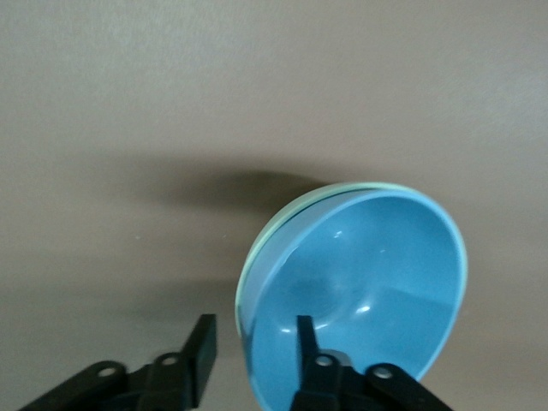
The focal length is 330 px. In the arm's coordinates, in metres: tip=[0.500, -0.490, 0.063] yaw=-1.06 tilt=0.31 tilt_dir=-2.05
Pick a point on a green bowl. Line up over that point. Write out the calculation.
Green bowl: pixel (249, 264)
Going straight down, the gripper lands at: (255, 334)
Gap right in the picture: about 0.000 m
Gap up in the picture: about 0.031 m
Picture right, in the arm's axes = (cos(yaw), sin(yaw)) = (cos(-1.06), sin(-1.06)) = (0.489, -0.872)
Picture up, in the arm's axes = (-sin(yaw), cos(yaw)) = (0.872, 0.489)
Move = gap right * picture right + gap up * picture up = 0.000 * (0.489, -0.872) + 0.031 * (0.872, 0.489) = (0.027, 0.015) m
Goal = tip + move = (0.500, -0.490) + (0.027, 0.015) = (0.527, -0.475) m
Distance to move = sqrt(0.027^2 + 0.015^2) = 0.031 m
Already lined up (within 0.02 m)? 0.031 >= 0.02, so no
